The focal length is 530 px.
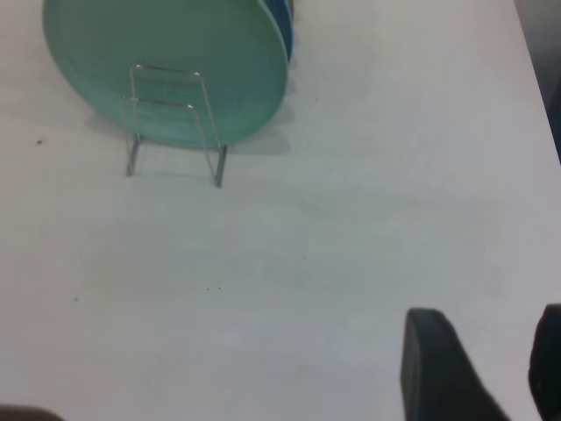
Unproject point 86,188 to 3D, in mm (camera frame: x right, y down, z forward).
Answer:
(-176, -25, 497)

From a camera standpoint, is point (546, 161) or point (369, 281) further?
point (546, 161)

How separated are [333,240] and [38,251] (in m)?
0.26

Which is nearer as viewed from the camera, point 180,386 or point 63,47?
point 180,386

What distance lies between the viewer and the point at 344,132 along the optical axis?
54.5 cm

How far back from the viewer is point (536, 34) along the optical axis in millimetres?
793

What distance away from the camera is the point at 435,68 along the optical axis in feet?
1.96

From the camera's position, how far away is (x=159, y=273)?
456mm

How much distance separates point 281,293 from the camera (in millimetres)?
450

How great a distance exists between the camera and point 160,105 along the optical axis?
50.0cm

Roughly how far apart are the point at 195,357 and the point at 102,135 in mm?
245

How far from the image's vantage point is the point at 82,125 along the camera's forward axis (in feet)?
1.76

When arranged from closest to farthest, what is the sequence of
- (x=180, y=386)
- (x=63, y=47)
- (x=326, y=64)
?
1. (x=180, y=386)
2. (x=63, y=47)
3. (x=326, y=64)

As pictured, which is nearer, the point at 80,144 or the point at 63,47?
the point at 63,47

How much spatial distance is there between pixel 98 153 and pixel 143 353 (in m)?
0.21

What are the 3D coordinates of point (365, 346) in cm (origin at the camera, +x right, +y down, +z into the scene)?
(7.2, 10.5, 43.0)

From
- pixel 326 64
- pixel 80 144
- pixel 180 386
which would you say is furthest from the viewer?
pixel 326 64

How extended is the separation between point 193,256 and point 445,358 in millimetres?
380

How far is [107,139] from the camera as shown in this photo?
52.8cm

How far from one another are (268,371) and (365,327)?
0.285 ft

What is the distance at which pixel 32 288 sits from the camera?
0.44 metres

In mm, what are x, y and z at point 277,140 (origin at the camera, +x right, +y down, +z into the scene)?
(2, -75, 535)
